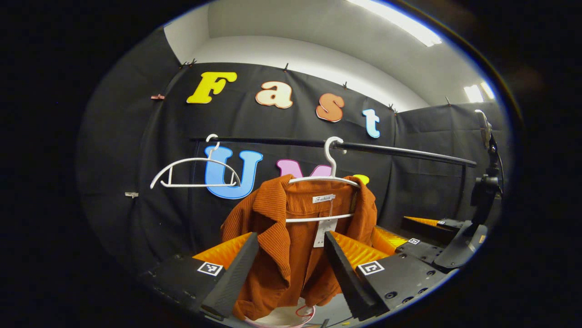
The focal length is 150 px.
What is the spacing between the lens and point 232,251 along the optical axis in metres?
0.09

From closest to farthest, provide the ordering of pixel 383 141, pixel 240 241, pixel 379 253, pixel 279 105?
pixel 379 253 → pixel 240 241 → pixel 279 105 → pixel 383 141

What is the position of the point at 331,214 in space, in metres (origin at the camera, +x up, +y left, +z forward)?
(-0.123, -0.092, 0.302)

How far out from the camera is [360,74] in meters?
1.41

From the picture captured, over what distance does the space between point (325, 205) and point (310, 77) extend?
104.6 centimetres

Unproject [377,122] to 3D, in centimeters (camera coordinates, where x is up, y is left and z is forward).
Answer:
(38.2, -66.8, 92.7)

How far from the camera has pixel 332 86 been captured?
0.92 m

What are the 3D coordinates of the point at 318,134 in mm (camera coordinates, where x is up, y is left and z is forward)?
(215, -162, 831)

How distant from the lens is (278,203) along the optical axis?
214 millimetres

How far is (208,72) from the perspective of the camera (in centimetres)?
72.7

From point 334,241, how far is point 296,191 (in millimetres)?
160

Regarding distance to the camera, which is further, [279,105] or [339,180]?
[279,105]

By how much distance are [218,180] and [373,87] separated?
79.10 inches

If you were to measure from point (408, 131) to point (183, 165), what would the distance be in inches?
62.24

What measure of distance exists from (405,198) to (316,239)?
872mm

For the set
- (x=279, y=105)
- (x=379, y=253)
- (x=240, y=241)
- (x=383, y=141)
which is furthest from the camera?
(x=383, y=141)

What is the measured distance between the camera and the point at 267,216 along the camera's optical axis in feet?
0.68

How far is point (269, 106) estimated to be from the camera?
79.2cm

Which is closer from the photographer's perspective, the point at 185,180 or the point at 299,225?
the point at 299,225

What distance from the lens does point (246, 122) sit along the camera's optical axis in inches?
29.56

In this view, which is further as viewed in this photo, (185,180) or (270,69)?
(270,69)

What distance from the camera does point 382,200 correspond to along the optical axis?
0.87m

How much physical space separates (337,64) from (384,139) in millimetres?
1408
